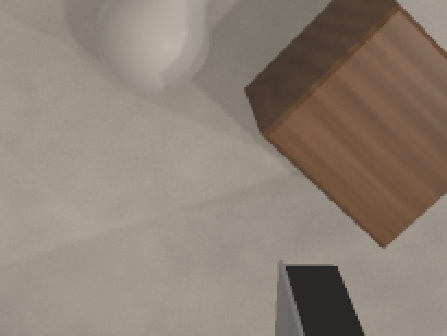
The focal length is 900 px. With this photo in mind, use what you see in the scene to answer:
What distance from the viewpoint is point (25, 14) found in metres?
0.285

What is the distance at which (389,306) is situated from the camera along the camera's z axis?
1.092 ft

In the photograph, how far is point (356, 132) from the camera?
0.253 metres

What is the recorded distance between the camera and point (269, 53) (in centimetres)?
29.6

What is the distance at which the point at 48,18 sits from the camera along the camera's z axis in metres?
0.286
